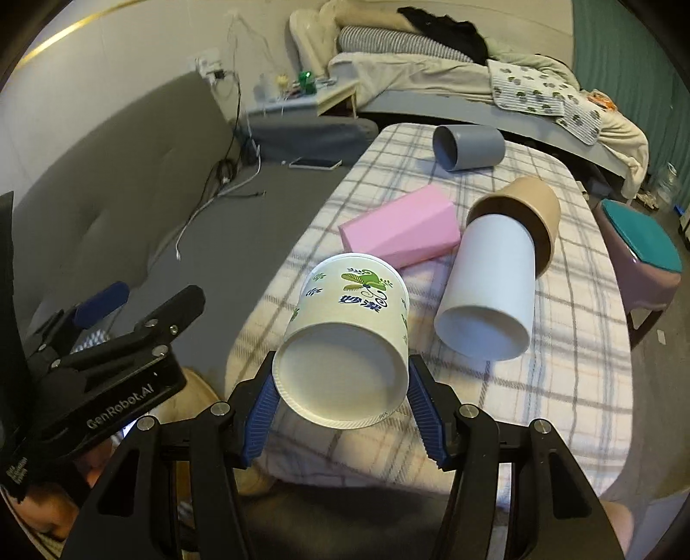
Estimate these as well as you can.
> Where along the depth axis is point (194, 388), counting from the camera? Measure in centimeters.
Along the camera's viewing axis, point (194, 388) is 36.7 centimeters out.
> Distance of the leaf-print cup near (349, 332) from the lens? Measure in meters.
The depth of the leaf-print cup near (349, 332) is 0.089 meters.
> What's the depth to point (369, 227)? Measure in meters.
Along the camera's viewing axis, point (369, 227) is 0.212 meters out.
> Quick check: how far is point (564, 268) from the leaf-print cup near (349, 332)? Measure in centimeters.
A string stretched from point (564, 268) to the leaf-print cup near (349, 332) would measure 27.9 centimeters.
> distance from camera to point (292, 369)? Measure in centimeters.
Point (292, 369) sits 9.7 centimeters from the camera.
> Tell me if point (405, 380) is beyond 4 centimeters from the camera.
Yes.
